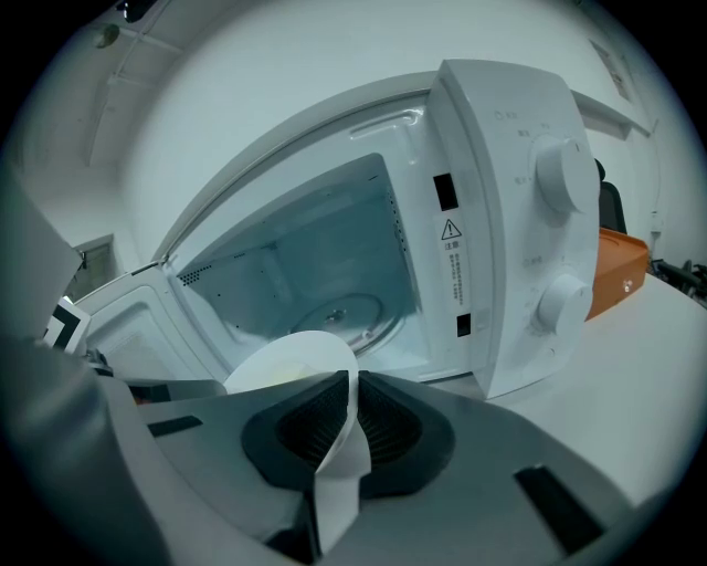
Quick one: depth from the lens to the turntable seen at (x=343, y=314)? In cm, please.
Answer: 29.8 cm.
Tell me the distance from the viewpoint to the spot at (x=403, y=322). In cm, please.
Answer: 21.5 cm.
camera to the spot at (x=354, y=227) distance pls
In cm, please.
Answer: 35.7 cm.
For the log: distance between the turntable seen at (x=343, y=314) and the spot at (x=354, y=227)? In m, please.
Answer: 0.193 m.
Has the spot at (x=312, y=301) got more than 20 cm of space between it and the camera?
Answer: Yes.
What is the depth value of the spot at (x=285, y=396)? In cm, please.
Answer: 6.7 cm.
